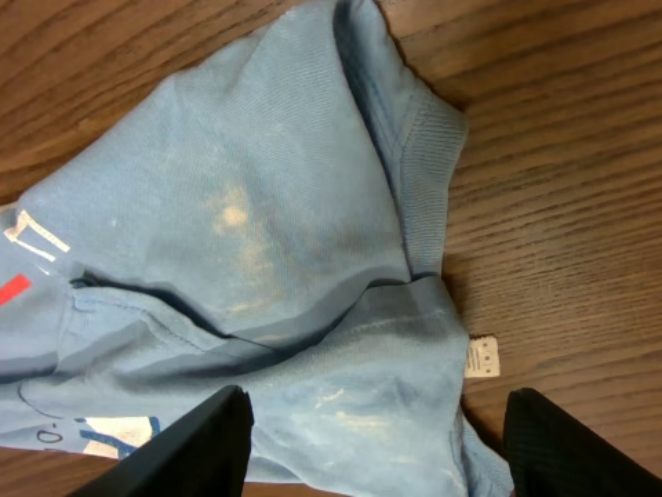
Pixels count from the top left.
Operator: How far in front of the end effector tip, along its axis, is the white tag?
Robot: Approx. 9.7 cm.
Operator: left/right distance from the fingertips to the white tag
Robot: 4.9 cm to the right.
